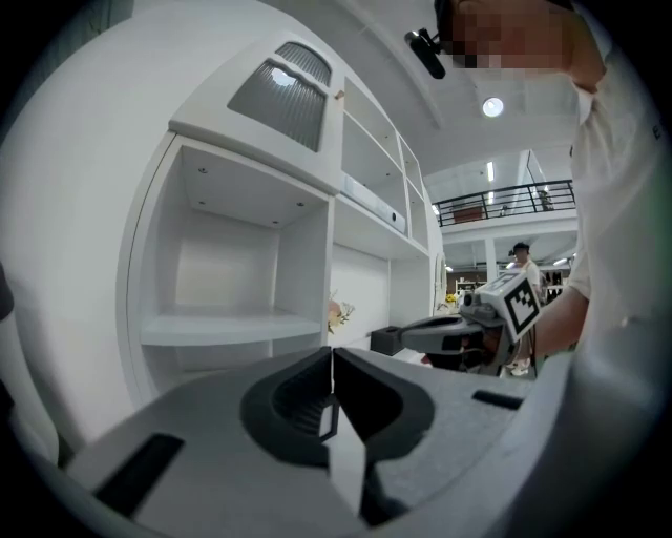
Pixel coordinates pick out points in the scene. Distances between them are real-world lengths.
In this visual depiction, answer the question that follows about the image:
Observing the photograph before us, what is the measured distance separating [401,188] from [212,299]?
77.6 cm

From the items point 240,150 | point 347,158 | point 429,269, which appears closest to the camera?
point 240,150

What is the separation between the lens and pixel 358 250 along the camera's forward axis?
741 mm

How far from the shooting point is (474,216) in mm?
3445

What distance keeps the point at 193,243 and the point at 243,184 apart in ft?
0.721

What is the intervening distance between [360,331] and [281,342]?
44.3 cm

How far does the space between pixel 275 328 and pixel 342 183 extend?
31.1cm

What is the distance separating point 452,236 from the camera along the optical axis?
3670mm

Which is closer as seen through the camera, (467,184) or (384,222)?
(384,222)

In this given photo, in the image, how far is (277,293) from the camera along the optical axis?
40.2cm

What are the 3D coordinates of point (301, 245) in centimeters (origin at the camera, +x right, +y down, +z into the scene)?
(-7.3, -4.8, 33.9)

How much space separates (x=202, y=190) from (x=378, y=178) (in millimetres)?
677

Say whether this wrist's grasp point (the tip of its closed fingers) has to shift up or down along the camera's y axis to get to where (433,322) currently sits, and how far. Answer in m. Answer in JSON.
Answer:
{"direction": "down", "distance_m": 0.032}

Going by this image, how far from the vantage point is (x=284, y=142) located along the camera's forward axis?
0.209m

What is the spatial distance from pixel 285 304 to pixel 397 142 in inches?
34.37

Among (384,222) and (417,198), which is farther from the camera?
(417,198)

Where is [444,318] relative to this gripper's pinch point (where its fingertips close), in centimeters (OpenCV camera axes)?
(16.0, 2.6, 9.9)

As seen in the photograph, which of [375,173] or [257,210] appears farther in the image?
[375,173]

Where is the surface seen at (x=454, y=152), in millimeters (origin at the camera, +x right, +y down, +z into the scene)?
(3399, -3283, 3295)

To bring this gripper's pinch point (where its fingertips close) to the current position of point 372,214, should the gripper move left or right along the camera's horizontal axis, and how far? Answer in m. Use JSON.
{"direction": "right", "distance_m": 0.088}

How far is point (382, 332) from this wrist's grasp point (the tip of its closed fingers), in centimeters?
71.0

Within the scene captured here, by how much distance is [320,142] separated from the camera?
0.866 ft

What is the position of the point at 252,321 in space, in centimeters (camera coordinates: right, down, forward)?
(-13.7, 8.9, 23.8)

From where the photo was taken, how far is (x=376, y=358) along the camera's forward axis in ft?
0.282

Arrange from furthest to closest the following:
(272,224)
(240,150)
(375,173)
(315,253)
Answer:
(375,173), (272,224), (315,253), (240,150)

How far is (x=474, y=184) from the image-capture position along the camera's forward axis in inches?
134.11

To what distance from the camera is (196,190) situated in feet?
0.741
